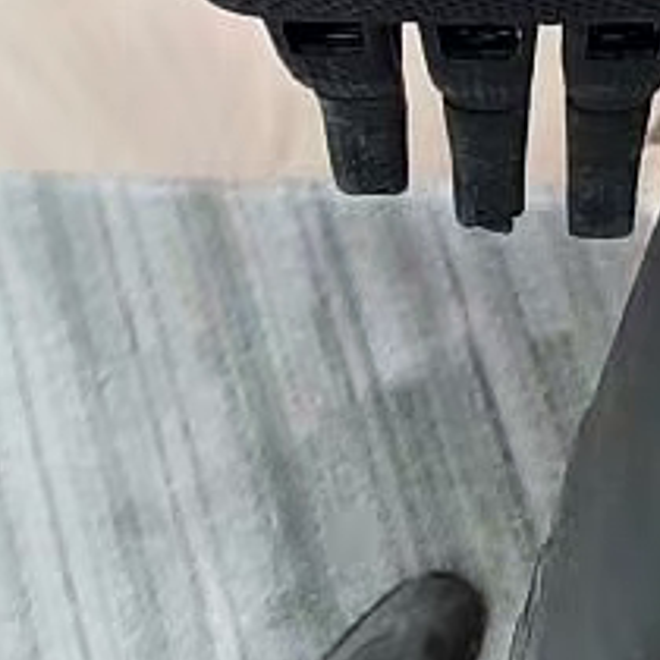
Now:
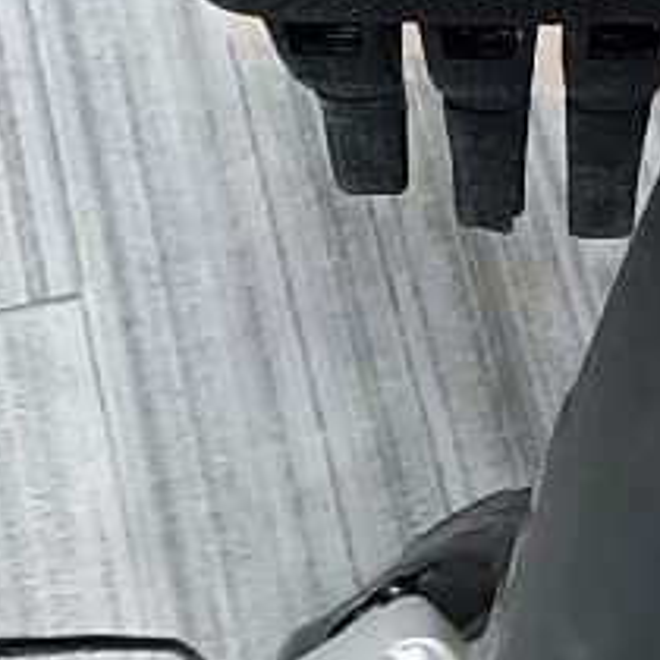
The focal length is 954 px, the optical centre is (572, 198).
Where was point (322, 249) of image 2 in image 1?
[74, 395]
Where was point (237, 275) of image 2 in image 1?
out of view
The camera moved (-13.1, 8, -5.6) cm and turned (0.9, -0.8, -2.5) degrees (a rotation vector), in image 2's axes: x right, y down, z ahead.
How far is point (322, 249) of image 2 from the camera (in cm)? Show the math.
In image 1: (74, 395)
Lens distortion: small
With the camera's turn undone = (74, 395) rotated by (-0.9, 0.8, 2.5) degrees = (81, 388)
Parallax in x = 81 - 322 = -241 px
Pixels from centre = 81 - 572 = -491 px
Depth = (focal length * move right - pixels from centre * move ahead) / parallax = (954 * (-13.1) - (-491) * (-5.6)) / (-241) = (-12497.4 - 2749.6) / (-241) = -15247 / (-241) = 63.3 cm
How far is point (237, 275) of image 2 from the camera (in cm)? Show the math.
In image 1: out of view, so can't triangulate
Depth ~ 62.5 cm
